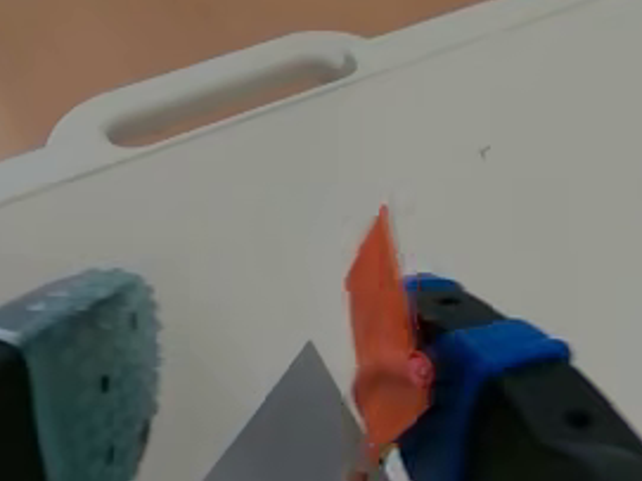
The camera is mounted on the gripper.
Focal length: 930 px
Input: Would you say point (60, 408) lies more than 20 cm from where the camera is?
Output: no
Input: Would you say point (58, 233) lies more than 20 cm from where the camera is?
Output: yes
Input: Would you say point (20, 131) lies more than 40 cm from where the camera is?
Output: yes
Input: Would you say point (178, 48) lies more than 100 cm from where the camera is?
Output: no
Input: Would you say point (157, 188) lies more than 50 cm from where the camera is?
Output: no
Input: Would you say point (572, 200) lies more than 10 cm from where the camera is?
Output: yes
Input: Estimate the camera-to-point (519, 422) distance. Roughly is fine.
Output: 8 cm
